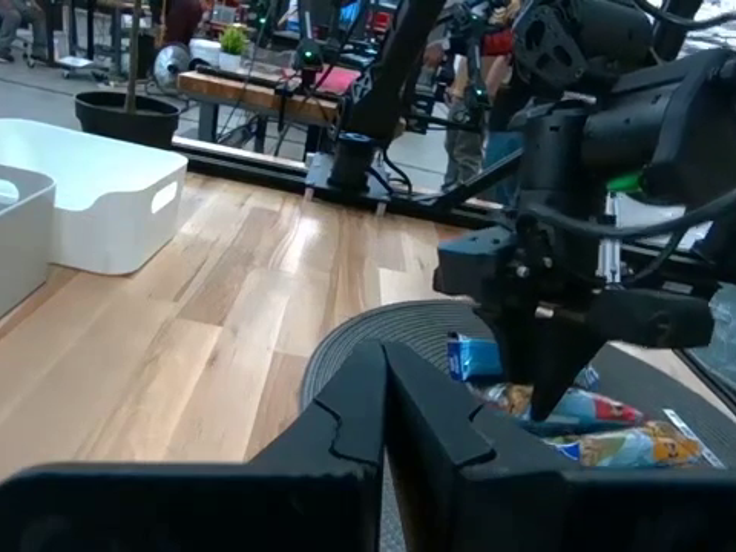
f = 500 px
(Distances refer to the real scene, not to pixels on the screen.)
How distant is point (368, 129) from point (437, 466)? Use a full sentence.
Taking depth into account, point (437, 466) and point (368, 129) are 26.3 in apart.
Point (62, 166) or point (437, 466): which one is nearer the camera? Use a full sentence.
Comparing point (62, 166) and point (437, 466), the smaller distance from the camera belongs to point (437, 466).
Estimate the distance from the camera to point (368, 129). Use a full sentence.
Seen from the camera, point (368, 129) lies at a depth of 27.3 in.
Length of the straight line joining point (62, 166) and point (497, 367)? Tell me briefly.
Point (62, 166) and point (497, 367) are 18.5 in apart.
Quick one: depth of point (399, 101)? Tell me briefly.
The scene depth at point (399, 101) is 25.6 in.
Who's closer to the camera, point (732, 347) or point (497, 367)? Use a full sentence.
Of the two, point (732, 347) and point (497, 367), the one nearest the camera is point (497, 367).
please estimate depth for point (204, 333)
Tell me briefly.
In camera coordinates, point (204, 333) has a depth of 14.9 in.
